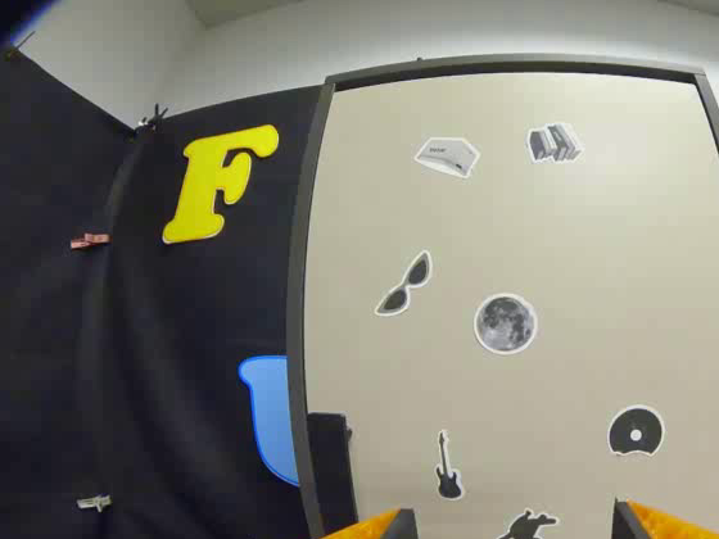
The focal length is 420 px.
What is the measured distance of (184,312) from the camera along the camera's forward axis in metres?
0.896

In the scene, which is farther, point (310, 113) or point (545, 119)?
point (310, 113)

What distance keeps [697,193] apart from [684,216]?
29 millimetres

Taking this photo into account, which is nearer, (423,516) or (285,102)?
(423,516)

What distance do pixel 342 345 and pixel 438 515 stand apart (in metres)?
0.168

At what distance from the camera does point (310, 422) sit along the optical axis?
307mm

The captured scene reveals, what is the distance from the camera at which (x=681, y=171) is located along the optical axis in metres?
0.259

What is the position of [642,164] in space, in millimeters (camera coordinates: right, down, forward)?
(213, -107, 273)

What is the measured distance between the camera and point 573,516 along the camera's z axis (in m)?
0.225

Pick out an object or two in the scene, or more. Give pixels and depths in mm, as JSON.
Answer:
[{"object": "closed cabinet door", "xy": [568, 370], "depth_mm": 255}]

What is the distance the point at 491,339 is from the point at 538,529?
173 mm

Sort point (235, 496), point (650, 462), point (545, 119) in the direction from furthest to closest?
point (235, 496), point (545, 119), point (650, 462)

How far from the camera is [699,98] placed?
268mm

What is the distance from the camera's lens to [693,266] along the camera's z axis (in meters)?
0.237

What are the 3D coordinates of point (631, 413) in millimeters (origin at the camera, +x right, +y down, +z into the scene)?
(183, 114, 229)

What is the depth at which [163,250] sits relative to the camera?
3.139 feet

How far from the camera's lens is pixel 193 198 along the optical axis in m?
0.986

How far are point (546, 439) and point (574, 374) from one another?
0.192ft
